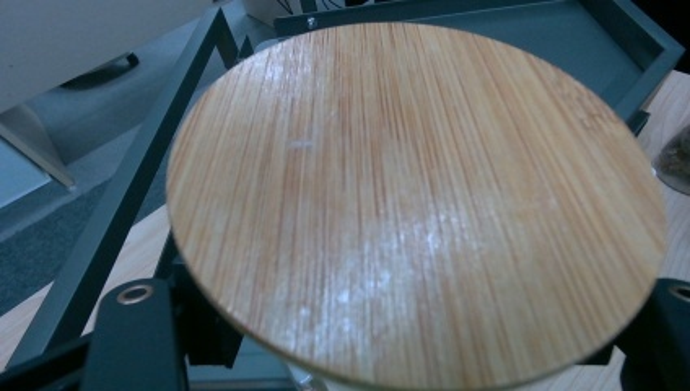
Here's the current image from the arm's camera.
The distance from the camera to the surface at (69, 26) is 41.7 inches.
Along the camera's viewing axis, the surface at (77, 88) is 65.5 inches out.
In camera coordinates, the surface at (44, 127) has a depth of 58.3 inches.
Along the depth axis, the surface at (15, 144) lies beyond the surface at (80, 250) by 35.6 inches.
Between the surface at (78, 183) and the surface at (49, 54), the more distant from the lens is the surface at (78, 183).
